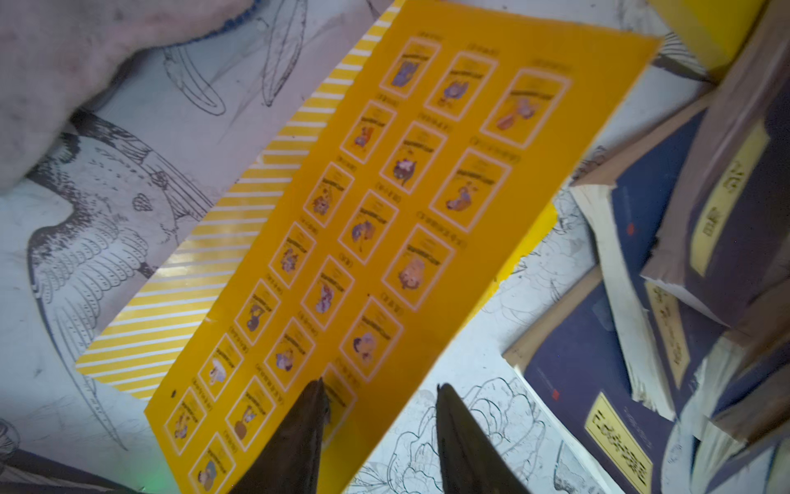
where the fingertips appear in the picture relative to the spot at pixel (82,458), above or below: above
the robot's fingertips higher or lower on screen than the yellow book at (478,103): lower
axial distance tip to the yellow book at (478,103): 42 millimetres
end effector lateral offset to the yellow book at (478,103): 33 millimetres to the right
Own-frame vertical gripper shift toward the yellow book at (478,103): up
